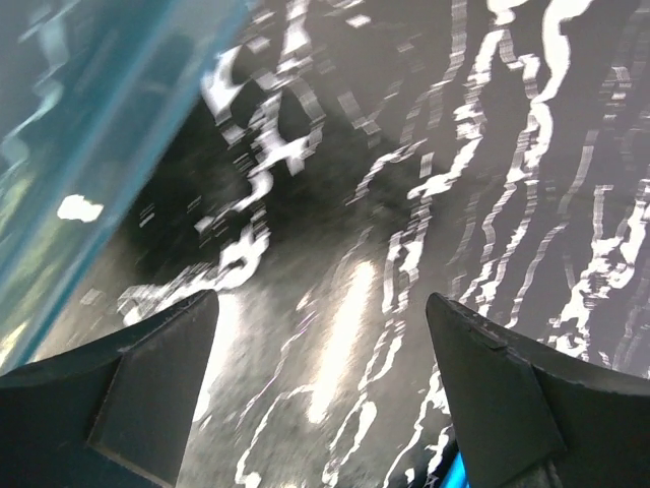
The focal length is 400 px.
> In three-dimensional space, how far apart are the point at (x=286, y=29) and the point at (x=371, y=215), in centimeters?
9.0cm
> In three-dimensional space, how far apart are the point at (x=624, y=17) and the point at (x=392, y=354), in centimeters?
23.9cm
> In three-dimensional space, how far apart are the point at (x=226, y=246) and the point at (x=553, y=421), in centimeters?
13.7cm
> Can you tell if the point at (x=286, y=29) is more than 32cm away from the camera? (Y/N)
N
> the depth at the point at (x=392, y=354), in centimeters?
22.7cm
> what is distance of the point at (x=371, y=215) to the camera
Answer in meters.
0.197m
